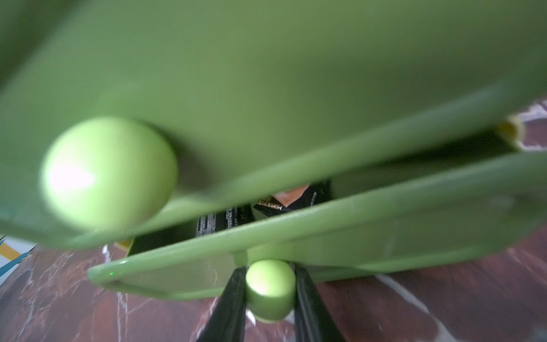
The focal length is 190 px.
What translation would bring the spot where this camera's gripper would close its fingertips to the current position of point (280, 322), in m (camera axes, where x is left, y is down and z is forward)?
(-0.006, 0.034, 0.018)

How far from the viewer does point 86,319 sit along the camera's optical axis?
19.1 cm

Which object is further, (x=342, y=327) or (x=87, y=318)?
(x=87, y=318)

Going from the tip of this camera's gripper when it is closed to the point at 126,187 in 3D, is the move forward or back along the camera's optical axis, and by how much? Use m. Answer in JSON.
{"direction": "back", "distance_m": 0.056}

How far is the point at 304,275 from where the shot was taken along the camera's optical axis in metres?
0.085

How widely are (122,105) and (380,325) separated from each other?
13.1cm

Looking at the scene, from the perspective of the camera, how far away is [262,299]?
0.078 meters

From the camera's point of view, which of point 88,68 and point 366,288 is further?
point 366,288

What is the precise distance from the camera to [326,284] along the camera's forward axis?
11.3 cm

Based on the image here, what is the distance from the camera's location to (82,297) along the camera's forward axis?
213 millimetres

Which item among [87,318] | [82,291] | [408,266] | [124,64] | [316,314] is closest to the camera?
[124,64]

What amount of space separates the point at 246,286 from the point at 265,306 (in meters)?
0.010

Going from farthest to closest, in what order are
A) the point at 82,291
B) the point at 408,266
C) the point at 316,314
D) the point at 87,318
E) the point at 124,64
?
1. the point at 82,291
2. the point at 87,318
3. the point at 408,266
4. the point at 316,314
5. the point at 124,64

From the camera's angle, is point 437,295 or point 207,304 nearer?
point 437,295

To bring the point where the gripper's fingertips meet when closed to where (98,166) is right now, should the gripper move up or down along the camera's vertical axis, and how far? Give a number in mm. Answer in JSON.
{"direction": "up", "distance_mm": 51}

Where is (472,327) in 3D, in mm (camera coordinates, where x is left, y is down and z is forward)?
(-86, 62, 81)

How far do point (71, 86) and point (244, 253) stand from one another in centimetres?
7.2

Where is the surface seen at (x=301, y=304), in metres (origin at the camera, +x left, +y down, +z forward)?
(-0.012, 0.048, 0.072)

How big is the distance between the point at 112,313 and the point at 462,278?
0.870ft

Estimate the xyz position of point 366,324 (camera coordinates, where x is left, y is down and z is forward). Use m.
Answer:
(-0.049, 0.073, 0.096)

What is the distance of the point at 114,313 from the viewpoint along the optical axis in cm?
17.8

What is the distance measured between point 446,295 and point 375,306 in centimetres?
3.1

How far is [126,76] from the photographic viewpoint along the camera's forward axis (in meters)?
0.039

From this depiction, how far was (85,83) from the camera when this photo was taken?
0.040 metres

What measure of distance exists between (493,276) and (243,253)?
11.2 cm

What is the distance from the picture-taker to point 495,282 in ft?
0.277

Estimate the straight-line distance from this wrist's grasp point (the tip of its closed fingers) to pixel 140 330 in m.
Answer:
0.140
